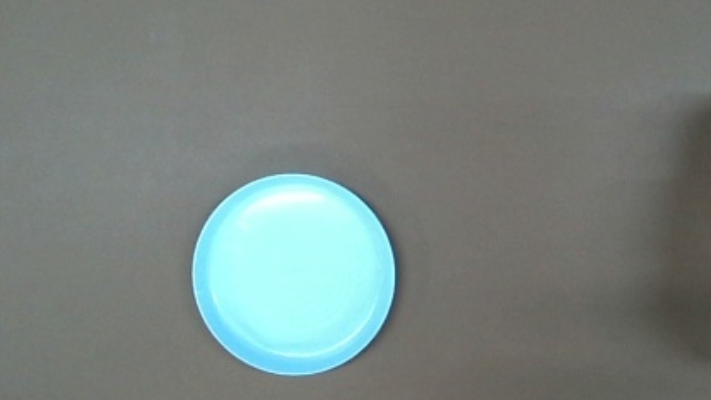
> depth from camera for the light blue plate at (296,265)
24.5in
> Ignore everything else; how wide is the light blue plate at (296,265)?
7.3in
